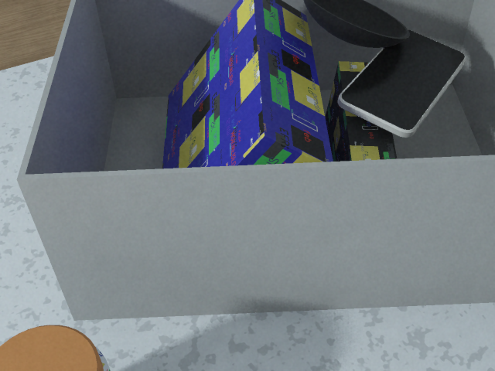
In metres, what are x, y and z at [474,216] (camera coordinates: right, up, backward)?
(0.163, -0.022, -0.459)

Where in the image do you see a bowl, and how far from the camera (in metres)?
(360, 18), 0.628 metres

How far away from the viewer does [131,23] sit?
0.672 m

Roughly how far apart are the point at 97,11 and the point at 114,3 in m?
0.020

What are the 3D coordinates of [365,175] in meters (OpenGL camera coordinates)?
(0.078, 0.007, -0.425)

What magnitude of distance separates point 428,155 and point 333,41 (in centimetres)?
16.1

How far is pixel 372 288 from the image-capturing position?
520mm

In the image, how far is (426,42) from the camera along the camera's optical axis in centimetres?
60.4

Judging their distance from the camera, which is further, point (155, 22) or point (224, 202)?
point (155, 22)

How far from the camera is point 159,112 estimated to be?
723 mm

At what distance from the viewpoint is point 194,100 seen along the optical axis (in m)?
0.603

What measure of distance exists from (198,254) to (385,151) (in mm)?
176

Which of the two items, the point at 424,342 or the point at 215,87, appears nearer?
the point at 424,342

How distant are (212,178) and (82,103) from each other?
0.703 ft

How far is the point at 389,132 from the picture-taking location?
1.764ft

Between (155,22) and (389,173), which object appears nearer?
(389,173)

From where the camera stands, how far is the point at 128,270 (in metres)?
0.492

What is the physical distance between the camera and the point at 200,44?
693mm
